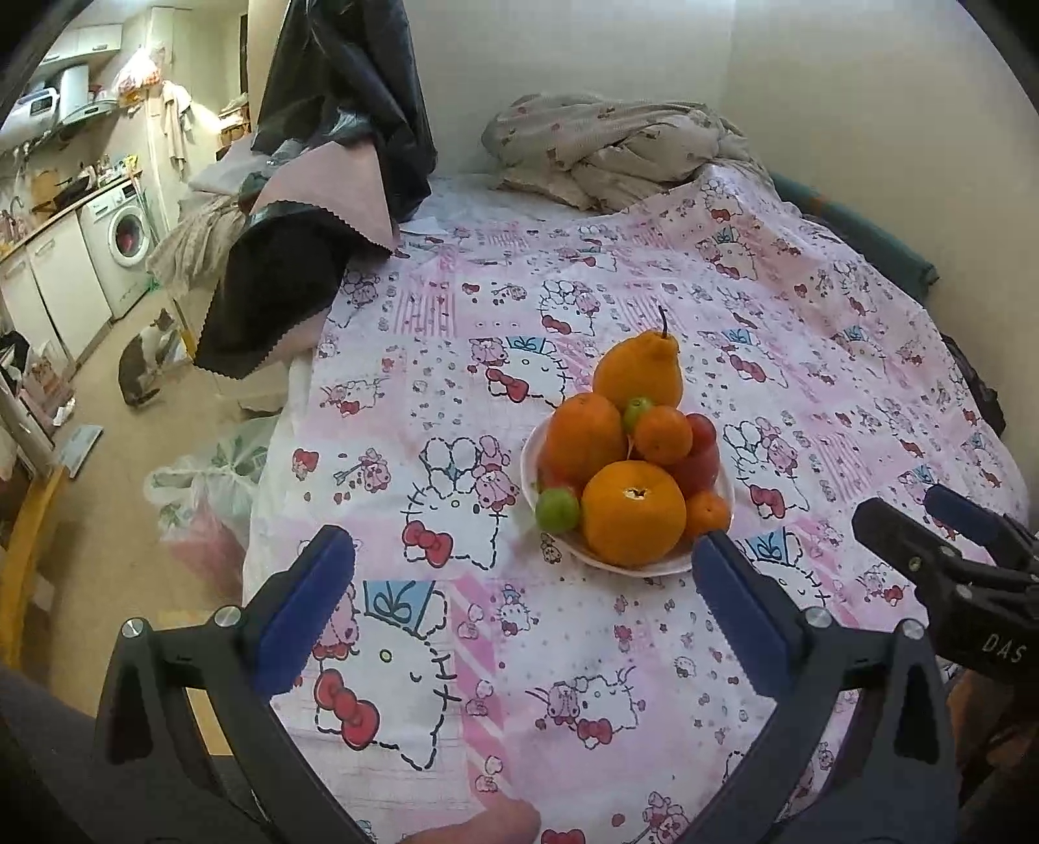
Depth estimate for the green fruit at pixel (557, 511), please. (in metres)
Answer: 0.276 m
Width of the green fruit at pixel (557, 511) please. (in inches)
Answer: 1.3 in
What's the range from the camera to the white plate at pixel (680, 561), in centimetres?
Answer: 28.2 cm
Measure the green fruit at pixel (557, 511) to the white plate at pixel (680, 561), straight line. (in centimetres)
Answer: 11.0 cm
